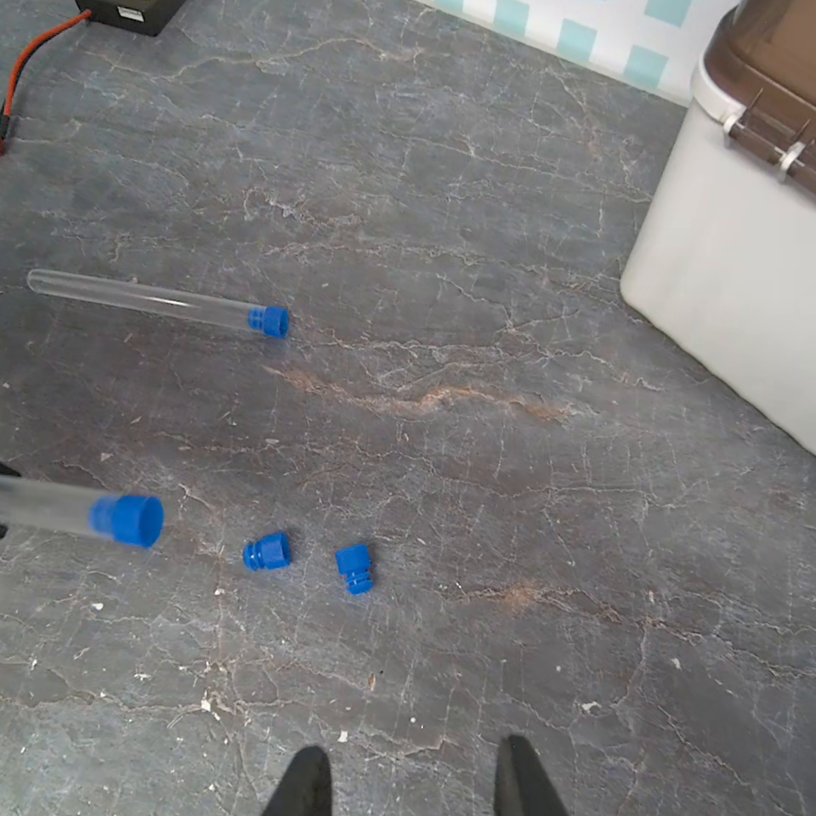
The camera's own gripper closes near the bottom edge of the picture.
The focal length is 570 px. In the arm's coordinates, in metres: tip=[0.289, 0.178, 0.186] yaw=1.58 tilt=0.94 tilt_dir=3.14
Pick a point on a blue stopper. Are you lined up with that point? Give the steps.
Blue stopper: at (354, 561)
Where the gripper would land if lowered vertically: (402, 787)
Gap right in the image ~ -0.024 m
Gap up in the image ~ 0.090 m
Image right, in the arm's axes = (cos(yaw), sin(yaw)) = (cos(1.58), sin(1.58)) = (-0.009, 1.000)
Image up, in the arm's axes = (-sin(yaw), cos(yaw)) = (-1.000, -0.009)
Move = gap right * image right + gap up * image up = -0.024 * (-0.009, 1.000) + 0.090 * (-1.000, -0.009) = (-0.090, -0.025) m
New position = tip + move = (0.289, 0.178) + (-0.090, -0.025) = (0.199, 0.153) m
Length of the move = sqrt((-0.090)**2 + (-0.025)**2) = 0.093 m
Lined up (within 0.02 m)? 0.093 >= 0.02, so no
